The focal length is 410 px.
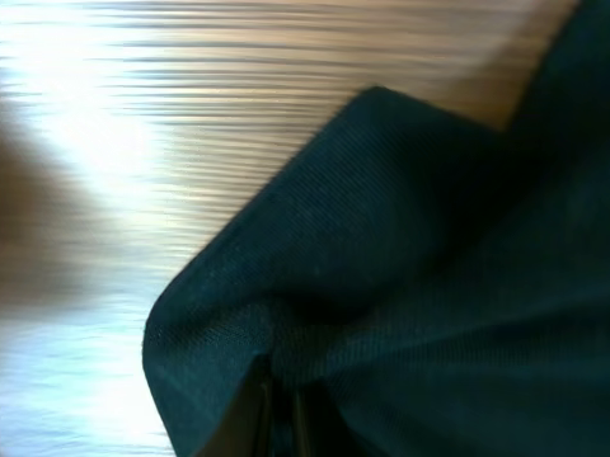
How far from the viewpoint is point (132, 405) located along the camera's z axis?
131 millimetres

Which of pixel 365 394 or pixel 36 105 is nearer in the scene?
pixel 36 105

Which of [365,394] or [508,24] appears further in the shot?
[365,394]

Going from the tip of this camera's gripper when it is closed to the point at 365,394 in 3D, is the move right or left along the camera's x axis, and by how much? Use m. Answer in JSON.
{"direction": "right", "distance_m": 0.024}

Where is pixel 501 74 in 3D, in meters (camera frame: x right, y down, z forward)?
(0.051, -0.040, 0.110)

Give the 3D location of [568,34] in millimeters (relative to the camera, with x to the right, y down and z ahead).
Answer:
(67, -49, 107)

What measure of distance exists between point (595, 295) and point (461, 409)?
0.051 m

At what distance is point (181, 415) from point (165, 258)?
0.164ft

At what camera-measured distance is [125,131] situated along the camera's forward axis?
0.109 metres

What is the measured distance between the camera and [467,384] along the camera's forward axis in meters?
0.126

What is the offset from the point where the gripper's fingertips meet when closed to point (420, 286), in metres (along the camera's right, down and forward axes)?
(0.037, -0.018, 0.022)

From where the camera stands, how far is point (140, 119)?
0.108 meters

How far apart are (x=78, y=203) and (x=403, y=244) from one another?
0.091 m

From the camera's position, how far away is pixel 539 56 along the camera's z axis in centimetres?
10.9

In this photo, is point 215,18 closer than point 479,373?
Yes

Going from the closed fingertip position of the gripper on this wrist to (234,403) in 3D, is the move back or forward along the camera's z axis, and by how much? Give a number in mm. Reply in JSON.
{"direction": "back", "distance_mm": 25}

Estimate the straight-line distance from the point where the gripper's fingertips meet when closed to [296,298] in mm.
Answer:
28

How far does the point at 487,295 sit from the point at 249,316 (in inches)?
2.63

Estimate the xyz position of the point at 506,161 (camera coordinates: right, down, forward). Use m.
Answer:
(0.052, -0.017, 0.109)

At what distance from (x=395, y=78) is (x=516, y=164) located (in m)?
0.039

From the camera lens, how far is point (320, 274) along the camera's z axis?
11.6 centimetres

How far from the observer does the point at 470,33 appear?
10.7 cm

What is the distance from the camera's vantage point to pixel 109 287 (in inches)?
4.72

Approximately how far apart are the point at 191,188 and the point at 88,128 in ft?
0.103

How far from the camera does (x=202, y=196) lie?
0.114 meters
